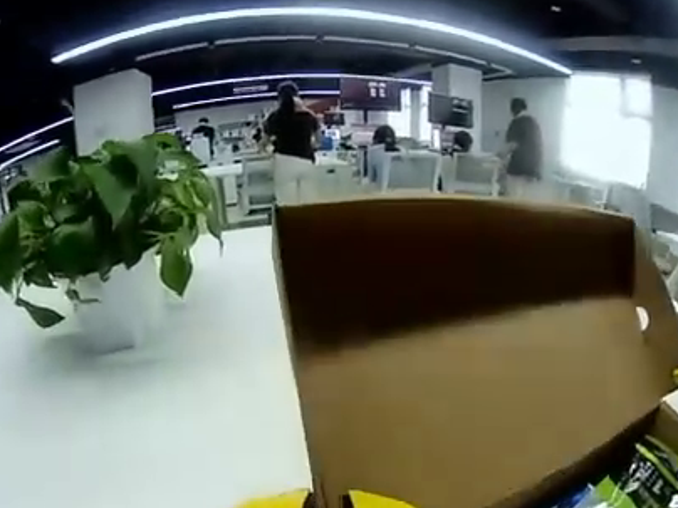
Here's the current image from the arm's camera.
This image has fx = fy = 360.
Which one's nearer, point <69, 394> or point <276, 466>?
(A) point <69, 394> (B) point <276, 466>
(B) point <276, 466>
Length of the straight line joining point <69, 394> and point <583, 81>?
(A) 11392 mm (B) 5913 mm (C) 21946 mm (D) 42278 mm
(B) 5913 mm
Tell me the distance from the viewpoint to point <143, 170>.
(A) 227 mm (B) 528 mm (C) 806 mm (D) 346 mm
(D) 346 mm
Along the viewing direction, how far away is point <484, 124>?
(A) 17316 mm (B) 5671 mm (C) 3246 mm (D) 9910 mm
(B) 5671 mm
